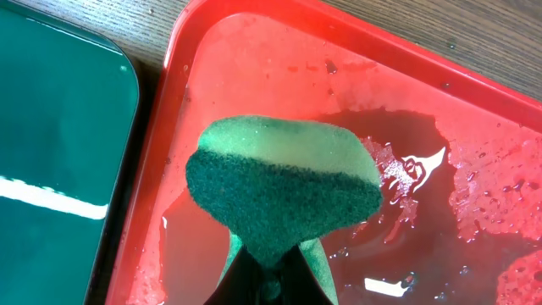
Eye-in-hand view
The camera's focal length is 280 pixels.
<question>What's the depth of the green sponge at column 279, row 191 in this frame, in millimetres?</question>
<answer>72</answer>
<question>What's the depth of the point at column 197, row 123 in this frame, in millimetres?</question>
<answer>179</answer>
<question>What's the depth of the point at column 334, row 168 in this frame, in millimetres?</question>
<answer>73</answer>
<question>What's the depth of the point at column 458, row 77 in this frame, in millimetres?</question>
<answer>179</answer>
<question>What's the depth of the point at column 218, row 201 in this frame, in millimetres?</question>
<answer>75</answer>
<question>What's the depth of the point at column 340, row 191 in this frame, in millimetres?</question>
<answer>72</answer>
